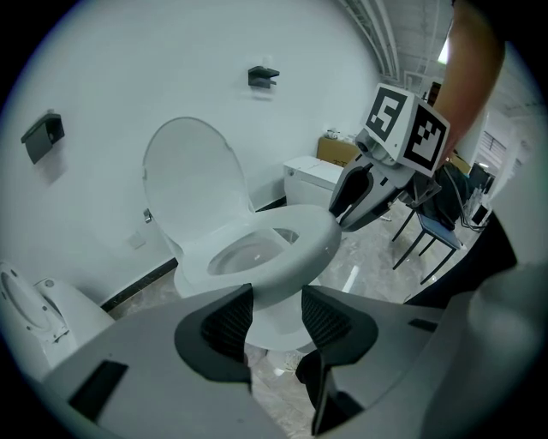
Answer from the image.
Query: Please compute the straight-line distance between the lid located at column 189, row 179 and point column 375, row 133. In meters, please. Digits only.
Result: 0.471
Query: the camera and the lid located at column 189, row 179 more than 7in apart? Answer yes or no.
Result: Yes.
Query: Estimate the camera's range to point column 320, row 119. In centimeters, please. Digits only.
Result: 110.1
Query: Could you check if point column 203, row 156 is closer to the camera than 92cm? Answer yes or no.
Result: Yes.
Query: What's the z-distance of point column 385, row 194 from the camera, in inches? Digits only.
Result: 4.9
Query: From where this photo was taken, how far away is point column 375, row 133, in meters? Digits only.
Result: 0.104
